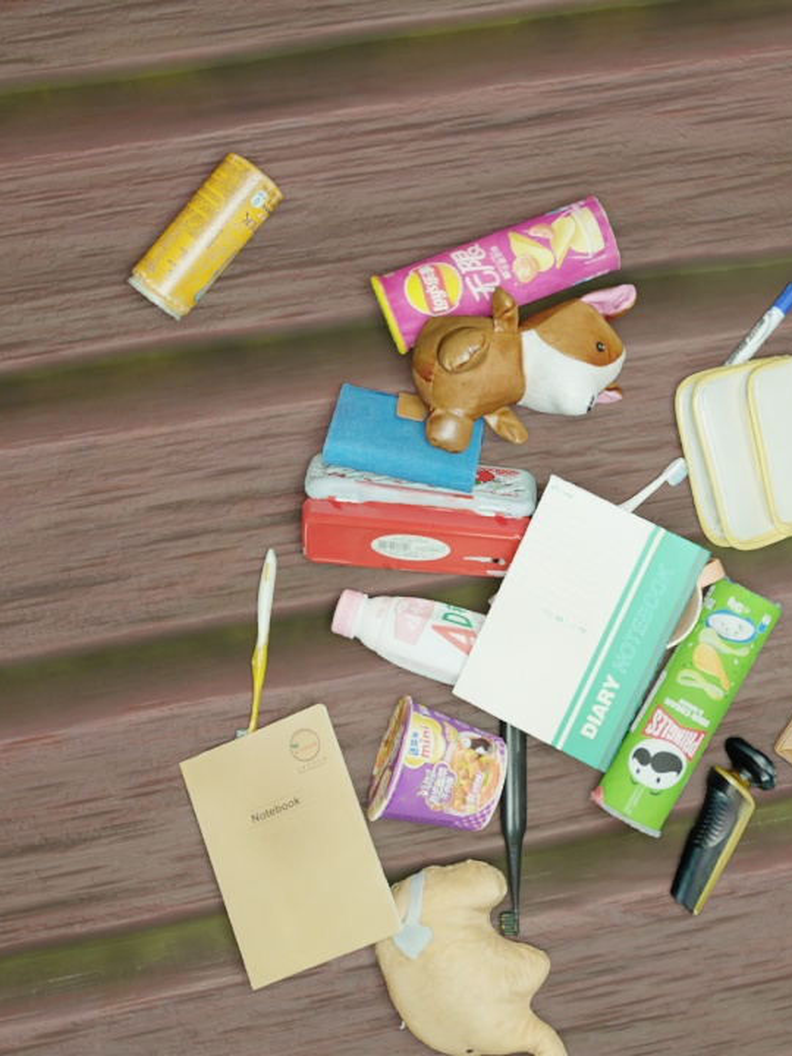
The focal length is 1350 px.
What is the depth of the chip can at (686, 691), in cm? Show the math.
Edges: (748, 589), (622, 822)
Real size across the line of sight ≈ 23.9 cm
Size in the image = √((748 − 622)² + (822 − 589)²) = 265 px
Depth = focal length × real size / size in the image = 1350 × 23.9 / 265 = 121.8 cm
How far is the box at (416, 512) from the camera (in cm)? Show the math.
Edges: (301, 506), (529, 522)
Real size across the line of sight ≈ 20.2 cm
Size in the image = √((529 − 301)² + (522 − 506)²) = 229 px
Depth = focal length × real size / size in the image = 1350 × 20.2 / 229 = 119.1 cm
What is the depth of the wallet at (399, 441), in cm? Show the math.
Edges: (330, 423), (479, 453)
Real size across the line of sight ≈ 13.3 cm
Size in the image = √((479 − 330)² + (453 − 423)²) = 152 px
Depth = focal length × real size / size in the image = 1350 × 13.3 / 152 = 118.1 cm
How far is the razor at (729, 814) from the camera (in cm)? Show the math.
Edges: (758, 748), (676, 902)
Real size across the line of sight ≈ 16.0 cm
Size in the image = √((758 − 676)² + (902 − 748)²) = 174 px
Depth = focal length × real size / size in the image = 1350 × 16.0 / 174 = 124.1 cm
